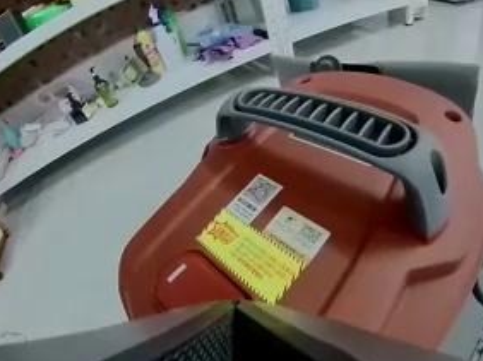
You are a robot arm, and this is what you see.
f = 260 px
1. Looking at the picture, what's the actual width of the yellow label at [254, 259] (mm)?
26 mm
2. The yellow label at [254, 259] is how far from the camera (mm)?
129 mm
